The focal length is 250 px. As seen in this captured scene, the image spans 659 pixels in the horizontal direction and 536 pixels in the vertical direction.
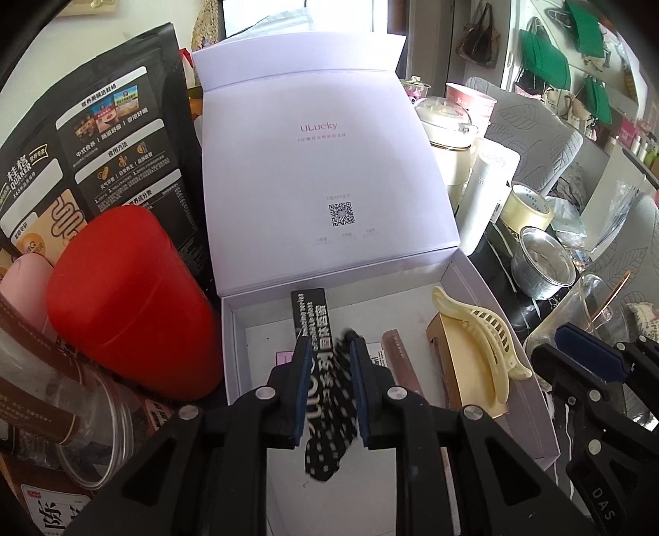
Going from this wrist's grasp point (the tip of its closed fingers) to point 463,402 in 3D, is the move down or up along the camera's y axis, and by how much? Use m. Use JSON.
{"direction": "down", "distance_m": 0.056}

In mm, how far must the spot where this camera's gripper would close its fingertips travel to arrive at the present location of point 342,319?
108

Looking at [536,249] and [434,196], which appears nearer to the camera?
[434,196]

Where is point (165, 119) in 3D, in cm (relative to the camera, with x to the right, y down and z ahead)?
(-12.9, -12.7, 14.0)

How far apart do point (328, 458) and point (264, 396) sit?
51mm

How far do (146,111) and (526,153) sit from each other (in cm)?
68.2

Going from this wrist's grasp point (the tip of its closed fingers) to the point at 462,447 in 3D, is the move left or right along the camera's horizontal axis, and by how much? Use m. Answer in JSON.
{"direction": "right", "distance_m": 0.040}

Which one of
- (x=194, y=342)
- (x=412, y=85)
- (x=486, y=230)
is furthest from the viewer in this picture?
(x=412, y=85)

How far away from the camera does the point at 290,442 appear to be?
6.5 centimetres

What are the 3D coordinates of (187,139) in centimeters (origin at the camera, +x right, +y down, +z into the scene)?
(-12.0, -11.9, 16.7)

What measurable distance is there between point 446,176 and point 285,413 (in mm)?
279

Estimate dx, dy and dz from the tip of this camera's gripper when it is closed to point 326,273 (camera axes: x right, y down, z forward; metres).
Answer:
(-0.001, -0.039, 0.072)

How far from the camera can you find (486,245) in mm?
303

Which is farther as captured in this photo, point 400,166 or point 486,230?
point 486,230

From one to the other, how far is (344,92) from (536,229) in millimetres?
291

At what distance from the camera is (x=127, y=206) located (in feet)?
0.392

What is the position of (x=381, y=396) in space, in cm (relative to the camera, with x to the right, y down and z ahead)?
(1.8, 4.0, 7.9)

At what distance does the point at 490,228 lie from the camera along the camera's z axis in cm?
32.4

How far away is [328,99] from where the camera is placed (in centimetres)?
20.8

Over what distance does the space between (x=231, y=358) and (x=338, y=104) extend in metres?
0.250

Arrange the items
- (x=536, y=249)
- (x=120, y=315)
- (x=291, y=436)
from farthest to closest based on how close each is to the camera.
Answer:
(x=536, y=249), (x=120, y=315), (x=291, y=436)

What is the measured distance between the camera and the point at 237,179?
0.194 metres

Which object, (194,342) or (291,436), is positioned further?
(194,342)

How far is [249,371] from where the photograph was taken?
0.204 meters

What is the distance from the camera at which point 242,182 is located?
0.194 meters

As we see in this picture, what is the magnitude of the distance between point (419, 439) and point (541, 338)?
0.211 metres

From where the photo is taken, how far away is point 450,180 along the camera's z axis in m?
0.251
